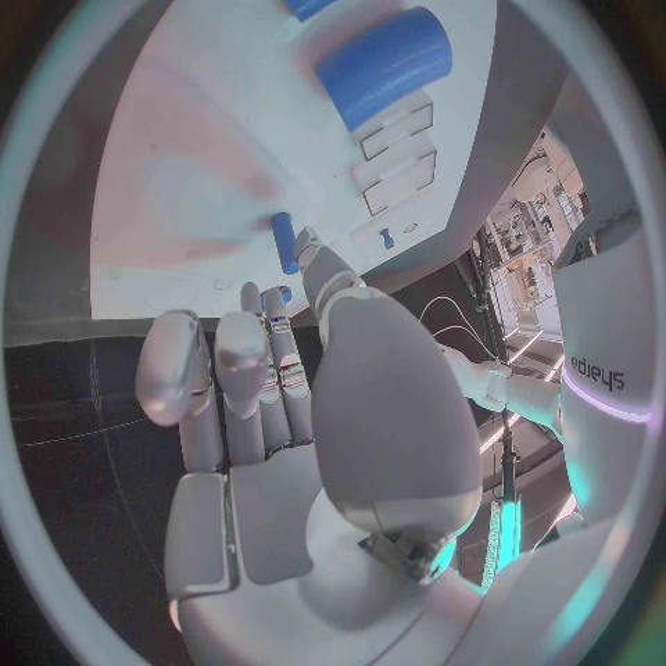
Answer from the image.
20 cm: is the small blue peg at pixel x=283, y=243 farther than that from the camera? nope
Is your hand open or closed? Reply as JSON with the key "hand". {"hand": "open"}
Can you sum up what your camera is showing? My grey and white robotic hand is in front of a white surface with blue cylindrical pieces on it, and part of a robot body and a lit indoor space are visible on the right.
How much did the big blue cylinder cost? I can't tell its price.
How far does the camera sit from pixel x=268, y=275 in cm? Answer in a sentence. Its depth is about 23 cm.
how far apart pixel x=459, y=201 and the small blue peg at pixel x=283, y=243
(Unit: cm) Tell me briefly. ~29 cm
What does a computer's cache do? It keeps frequently used data close at hand so it can be reached faster.
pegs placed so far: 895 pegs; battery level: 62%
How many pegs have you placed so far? 895 pegs.
